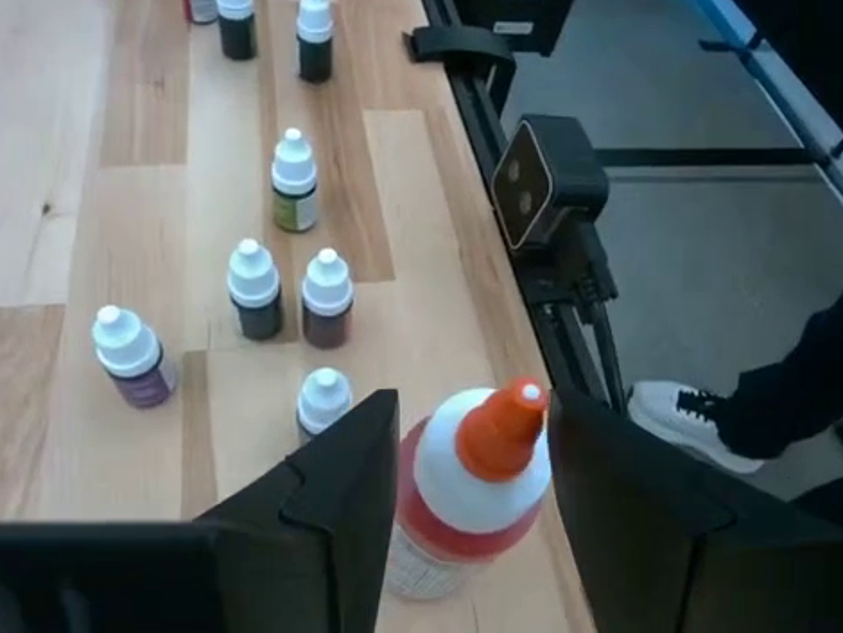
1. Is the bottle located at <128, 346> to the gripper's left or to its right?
Left.
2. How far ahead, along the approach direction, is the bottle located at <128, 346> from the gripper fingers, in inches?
Around 2.6 inches.
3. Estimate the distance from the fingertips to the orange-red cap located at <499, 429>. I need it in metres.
Around 0.008 metres.
